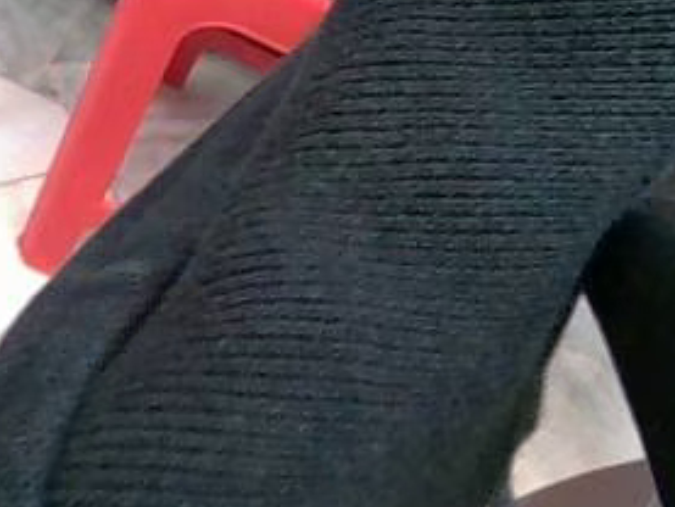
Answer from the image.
farther target (the spot at (110, 40), the spot at (347, 115)): The spot at (110, 40)
viewer distance to the spot at (88, 408): 0.078 m
direct distance the spot at (205, 457)–the spot at (381, 123): 0.032 m
range the spot at (88, 408) to the spot at (335, 269): 0.023 m
estimated depth of the spot at (381, 123): 0.086 m
the spot at (335, 269) depth: 0.083 m
the spot at (205, 457) distance from lens: 0.076 m
3D dist the spot at (110, 40) to the spot at (371, 361): 0.755 m
